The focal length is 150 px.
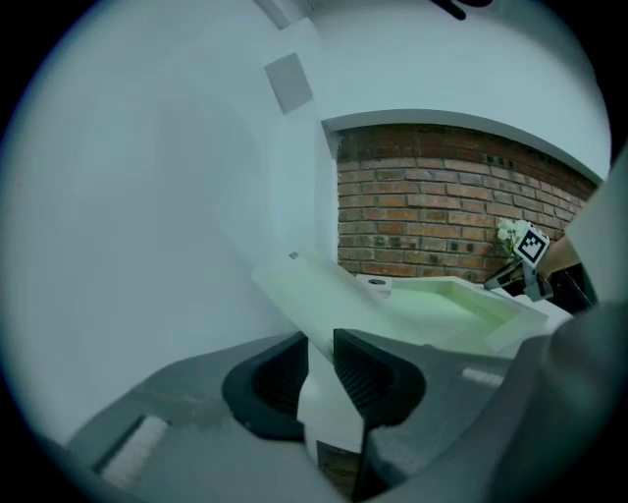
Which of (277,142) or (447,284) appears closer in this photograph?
(447,284)

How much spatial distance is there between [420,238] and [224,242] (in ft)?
2.28

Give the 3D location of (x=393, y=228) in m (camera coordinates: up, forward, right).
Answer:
(0.113, 0.575, 0.322)

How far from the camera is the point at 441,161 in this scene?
1.491 ft

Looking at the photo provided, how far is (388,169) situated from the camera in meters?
0.55

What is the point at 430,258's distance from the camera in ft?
1.73

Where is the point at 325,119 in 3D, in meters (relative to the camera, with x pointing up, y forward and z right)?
(0.556, 0.479, 0.034)

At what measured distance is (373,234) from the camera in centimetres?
61.1

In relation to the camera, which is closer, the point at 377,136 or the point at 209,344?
the point at 209,344

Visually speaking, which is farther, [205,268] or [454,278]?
[454,278]

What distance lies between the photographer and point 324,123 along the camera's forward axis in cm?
50.4

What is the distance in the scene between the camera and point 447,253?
1.623ft

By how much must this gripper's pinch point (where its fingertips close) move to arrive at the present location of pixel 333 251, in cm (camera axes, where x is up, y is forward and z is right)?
(7.2, 53.4, 6.3)

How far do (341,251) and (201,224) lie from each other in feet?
1.78

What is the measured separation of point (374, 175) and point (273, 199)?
441mm

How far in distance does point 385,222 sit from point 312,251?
0.34 m

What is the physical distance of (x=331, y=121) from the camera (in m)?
0.49

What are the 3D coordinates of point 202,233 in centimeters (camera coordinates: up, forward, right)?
(5.2, 29.7, -26.9)

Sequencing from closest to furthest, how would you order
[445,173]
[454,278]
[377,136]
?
[454,278] → [445,173] → [377,136]

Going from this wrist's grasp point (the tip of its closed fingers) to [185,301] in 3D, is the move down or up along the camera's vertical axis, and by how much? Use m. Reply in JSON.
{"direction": "down", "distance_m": 0.052}

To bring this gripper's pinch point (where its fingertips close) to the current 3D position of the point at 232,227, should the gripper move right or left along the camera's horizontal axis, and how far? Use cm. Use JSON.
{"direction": "left", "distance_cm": 24.0}

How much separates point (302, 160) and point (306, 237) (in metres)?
0.28

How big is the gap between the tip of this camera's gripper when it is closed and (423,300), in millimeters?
387

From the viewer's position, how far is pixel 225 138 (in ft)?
0.98

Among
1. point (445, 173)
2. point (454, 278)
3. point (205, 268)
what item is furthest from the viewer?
point (445, 173)

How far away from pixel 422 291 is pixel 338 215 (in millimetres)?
459

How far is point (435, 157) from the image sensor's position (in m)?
0.46
